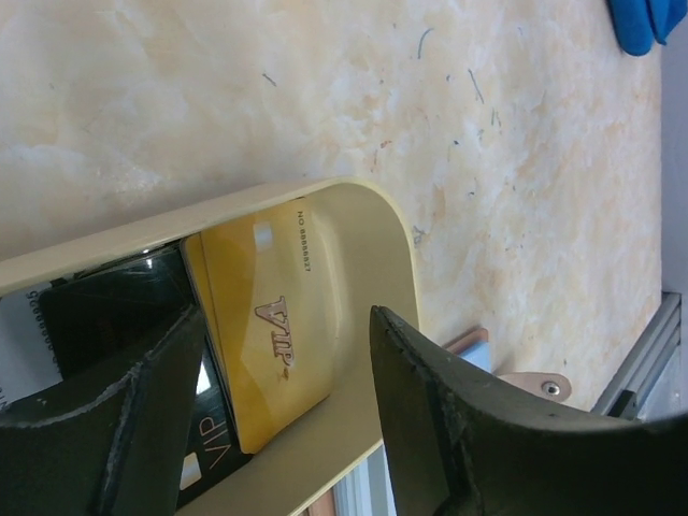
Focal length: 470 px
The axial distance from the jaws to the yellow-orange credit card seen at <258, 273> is 0.9 inches.
